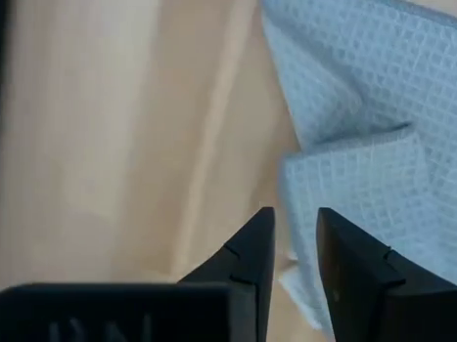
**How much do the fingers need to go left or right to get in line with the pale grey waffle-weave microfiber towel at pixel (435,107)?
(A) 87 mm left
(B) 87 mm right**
(B) 87 mm right

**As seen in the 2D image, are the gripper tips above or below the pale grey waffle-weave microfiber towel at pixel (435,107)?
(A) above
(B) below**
(B) below

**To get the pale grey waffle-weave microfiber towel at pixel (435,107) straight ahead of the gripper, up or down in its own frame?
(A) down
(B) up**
(B) up

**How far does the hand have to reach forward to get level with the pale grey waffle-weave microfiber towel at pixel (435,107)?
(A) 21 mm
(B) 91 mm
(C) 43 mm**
(B) 91 mm

